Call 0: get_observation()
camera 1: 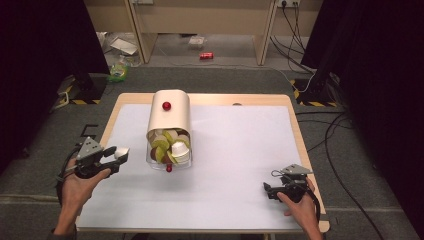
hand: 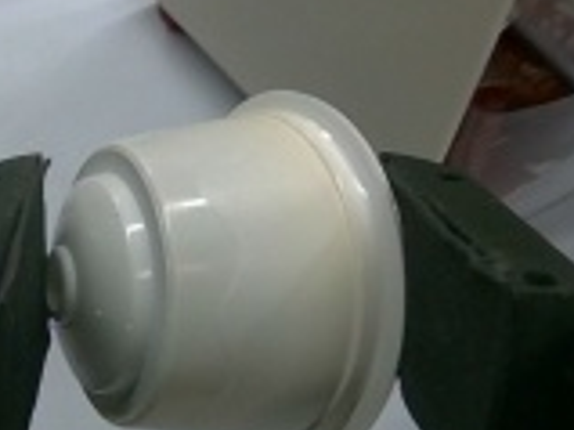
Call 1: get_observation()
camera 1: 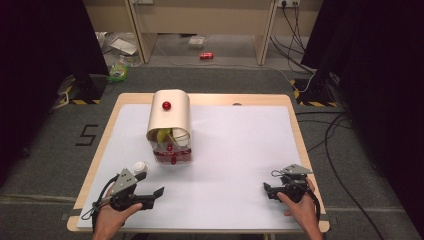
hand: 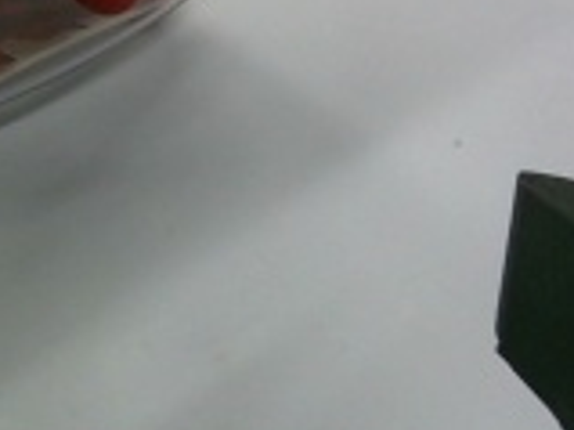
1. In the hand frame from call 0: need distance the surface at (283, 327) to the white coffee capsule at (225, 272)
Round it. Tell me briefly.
roughly 0.01 metres
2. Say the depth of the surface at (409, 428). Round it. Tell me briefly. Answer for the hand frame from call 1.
Its depth is about 0.18 metres.
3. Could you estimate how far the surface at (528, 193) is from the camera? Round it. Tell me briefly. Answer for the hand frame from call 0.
0.24 metres or so.
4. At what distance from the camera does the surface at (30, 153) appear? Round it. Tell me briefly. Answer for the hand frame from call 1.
Close to 0.20 metres.
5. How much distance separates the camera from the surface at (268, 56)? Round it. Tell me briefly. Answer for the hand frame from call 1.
I'd estimate 0.25 metres.
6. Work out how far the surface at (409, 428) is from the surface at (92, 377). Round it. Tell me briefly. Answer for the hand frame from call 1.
0.07 metres
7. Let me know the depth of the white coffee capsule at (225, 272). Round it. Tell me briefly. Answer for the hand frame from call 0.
Depth: 0.09 metres.
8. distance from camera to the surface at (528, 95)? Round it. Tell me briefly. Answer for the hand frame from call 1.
Close to 0.26 metres.
